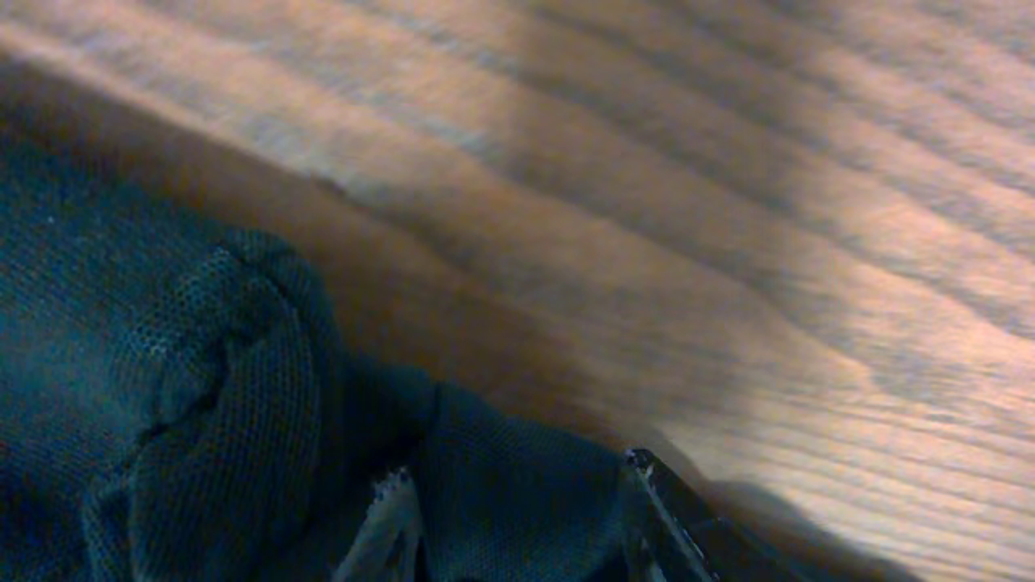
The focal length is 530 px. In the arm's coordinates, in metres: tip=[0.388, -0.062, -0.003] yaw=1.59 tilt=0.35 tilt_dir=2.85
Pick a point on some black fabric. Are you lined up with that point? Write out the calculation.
Black fabric: pixel (202, 429)
Going straight down, the gripper lands at: (513, 474)
Offset right in the image ~ -0.047 m
Offset up in the image ~ 0.016 m
Image right, in the arm's axes = (cos(yaw), sin(yaw)) = (cos(1.59), sin(1.59)) = (-0.019, 1.000)
Image up, in the arm's axes = (-sin(yaw), cos(yaw)) = (-1.000, -0.019)
Move = offset right * image right + offset up * image up = -0.047 * (-0.019, 1.000) + 0.016 * (-1.000, -0.019) = (-0.015, -0.047) m
Target = tip + move = (0.388, -0.062) + (-0.015, -0.047) = (0.373, -0.109) m
Distance to move = sqrt((-0.015)**2 + (-0.047)**2) = 0.049 m
Lined up (within 0.02 m)? 0.049 >= 0.02, so no
